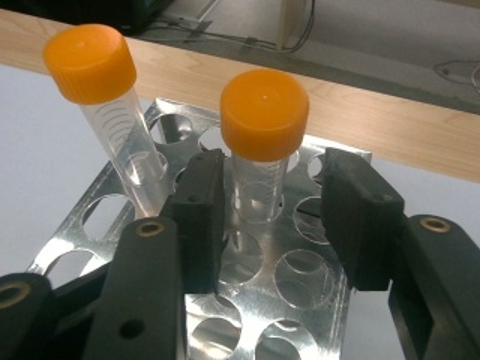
> If the arms must not cross, with one working from the image's left and the other from its right, which object goes to the right arm, the orange cap at pixel <87, 60> or the orange-capped tube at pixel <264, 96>?
the orange-capped tube
> If the camera photo were rotated 180 degrees, which side of the orange-capped tube would the orange cap at pixel <87, 60> appear on: right or left?
right
